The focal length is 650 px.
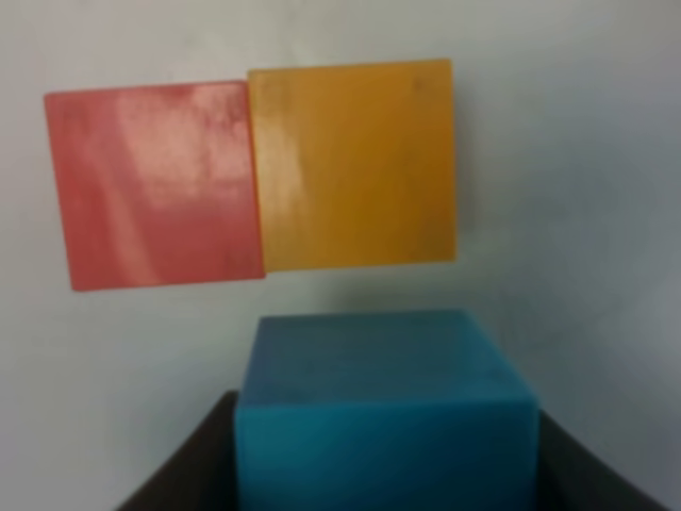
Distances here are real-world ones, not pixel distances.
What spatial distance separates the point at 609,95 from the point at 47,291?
0.513ft

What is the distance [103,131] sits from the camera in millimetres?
135

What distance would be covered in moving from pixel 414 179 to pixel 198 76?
0.222 ft

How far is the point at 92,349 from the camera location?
0.584 ft

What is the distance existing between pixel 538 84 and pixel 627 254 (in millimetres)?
51

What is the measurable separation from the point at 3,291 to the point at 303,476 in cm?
11.3

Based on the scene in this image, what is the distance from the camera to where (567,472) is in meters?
0.11

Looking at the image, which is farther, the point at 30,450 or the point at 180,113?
the point at 30,450

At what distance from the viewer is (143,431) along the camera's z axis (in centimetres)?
10.7

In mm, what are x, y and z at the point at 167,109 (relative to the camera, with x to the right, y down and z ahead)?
(-36, -30, 134)

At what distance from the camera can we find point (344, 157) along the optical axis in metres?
0.13

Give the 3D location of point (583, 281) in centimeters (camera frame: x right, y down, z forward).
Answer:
(6.5, 0.7, 17.6)

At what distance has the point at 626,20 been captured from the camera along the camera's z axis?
0.545 feet

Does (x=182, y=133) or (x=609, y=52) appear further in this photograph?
(x=609, y=52)

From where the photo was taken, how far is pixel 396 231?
0.14 meters

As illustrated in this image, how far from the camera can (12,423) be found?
181 mm

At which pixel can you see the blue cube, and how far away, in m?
(383, 410), 0.103 m

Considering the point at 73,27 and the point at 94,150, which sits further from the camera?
the point at 73,27
